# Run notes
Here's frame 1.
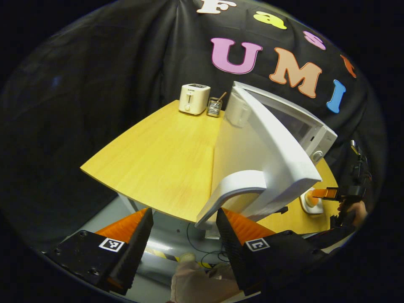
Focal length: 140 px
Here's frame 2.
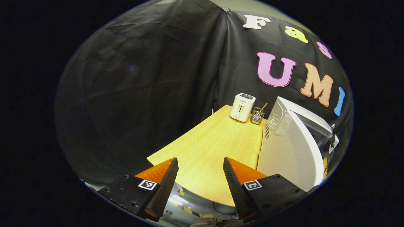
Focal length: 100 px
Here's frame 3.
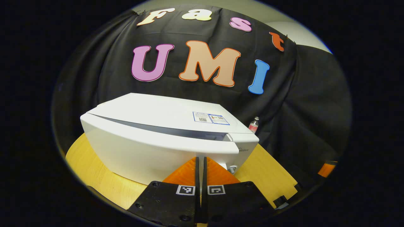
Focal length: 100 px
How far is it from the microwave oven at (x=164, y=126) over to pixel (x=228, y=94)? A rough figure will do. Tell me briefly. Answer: 55 centimetres
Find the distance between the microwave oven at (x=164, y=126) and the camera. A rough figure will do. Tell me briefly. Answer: Maybe 16 centimetres.
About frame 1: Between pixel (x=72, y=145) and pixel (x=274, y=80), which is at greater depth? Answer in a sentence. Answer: It's pixel (x=274, y=80).
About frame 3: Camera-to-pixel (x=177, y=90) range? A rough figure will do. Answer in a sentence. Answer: Pixel (x=177, y=90) sits about 60 centimetres away.
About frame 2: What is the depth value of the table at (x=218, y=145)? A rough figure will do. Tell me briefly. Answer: Roughly 40 centimetres from the viewpoint.
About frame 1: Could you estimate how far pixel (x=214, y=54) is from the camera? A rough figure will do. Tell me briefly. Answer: Roughly 65 centimetres.
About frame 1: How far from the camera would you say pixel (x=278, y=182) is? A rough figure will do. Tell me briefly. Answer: Maybe 9 centimetres.
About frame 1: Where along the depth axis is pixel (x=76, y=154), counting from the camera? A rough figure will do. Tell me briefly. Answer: Looks like 38 centimetres.
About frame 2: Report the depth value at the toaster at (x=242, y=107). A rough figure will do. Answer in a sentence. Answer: It's roughly 57 centimetres from the lens.
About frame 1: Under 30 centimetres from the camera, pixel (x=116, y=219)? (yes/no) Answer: no
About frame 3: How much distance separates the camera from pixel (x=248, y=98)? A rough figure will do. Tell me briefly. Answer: Close to 64 centimetres.
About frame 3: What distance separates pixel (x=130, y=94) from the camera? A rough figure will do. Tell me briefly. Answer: Maybe 30 centimetres.
